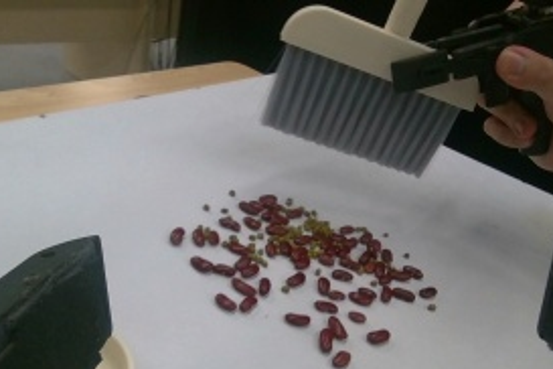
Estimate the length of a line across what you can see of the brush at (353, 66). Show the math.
Real size ≈ 15.5 cm
Edges: (282, 42), (472, 106)
Size in pixels = √((472 − 282)² + (106 − 42)²) = 200 px
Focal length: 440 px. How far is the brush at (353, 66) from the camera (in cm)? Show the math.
Depth = focal length × real size ÷ size in pixels = 440 × 15.5 ÷ 200 = 34.1 cm
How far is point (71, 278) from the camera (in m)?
0.075
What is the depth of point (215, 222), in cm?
33.1
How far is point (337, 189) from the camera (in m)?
0.417
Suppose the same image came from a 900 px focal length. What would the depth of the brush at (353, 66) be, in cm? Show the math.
Depth = focal length × real size ÷ size in pixels = 900 × 15.5 ÷ 200 = 69.8 cm
